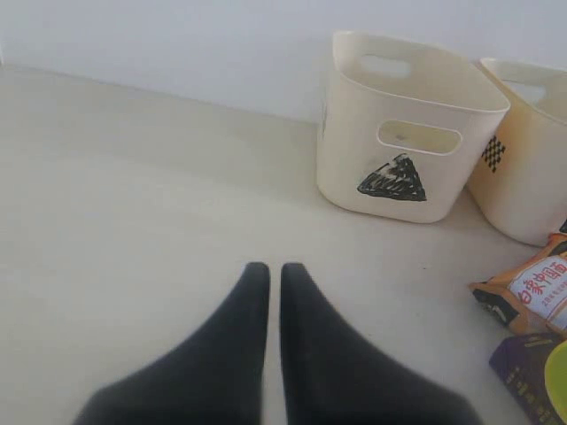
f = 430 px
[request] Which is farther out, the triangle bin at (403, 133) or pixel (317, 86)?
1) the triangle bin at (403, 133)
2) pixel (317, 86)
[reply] 2) pixel (317, 86)
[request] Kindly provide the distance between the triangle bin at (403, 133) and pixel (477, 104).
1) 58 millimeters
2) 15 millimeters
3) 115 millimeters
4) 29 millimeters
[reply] 3) 115 millimeters
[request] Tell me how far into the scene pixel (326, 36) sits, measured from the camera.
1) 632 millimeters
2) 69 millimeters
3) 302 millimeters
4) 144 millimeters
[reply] 1) 632 millimeters
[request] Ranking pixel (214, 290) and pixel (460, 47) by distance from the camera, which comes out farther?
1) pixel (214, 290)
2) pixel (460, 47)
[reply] 2) pixel (460, 47)
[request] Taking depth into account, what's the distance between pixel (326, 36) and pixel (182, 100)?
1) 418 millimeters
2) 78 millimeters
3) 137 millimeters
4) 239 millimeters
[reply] 4) 239 millimeters
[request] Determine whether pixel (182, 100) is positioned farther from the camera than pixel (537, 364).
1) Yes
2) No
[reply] 1) Yes
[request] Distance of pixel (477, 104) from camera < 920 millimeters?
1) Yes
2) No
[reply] 1) Yes
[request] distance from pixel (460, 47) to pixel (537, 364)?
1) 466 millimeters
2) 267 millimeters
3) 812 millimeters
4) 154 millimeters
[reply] 1) 466 millimeters
